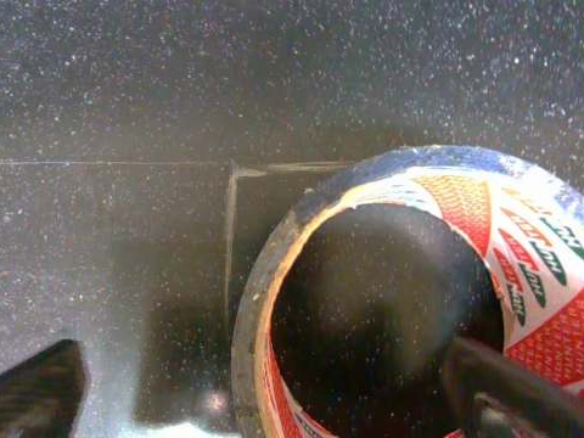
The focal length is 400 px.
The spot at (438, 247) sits 14 cm from the camera.
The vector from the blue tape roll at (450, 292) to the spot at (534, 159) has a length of 5 cm.
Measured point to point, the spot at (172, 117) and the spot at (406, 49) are 9 cm apart.
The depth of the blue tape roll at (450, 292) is 13 cm.
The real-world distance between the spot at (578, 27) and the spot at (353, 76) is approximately 8 cm.
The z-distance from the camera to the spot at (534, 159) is 14 cm.
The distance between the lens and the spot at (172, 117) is 14 cm.
